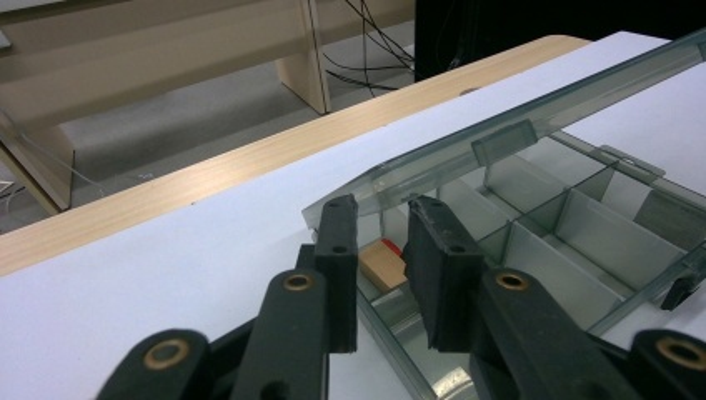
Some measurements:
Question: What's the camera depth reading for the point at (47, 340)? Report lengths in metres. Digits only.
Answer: 0.223

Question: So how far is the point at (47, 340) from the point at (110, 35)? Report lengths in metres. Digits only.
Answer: 1.348

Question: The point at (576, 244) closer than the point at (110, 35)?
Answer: Yes

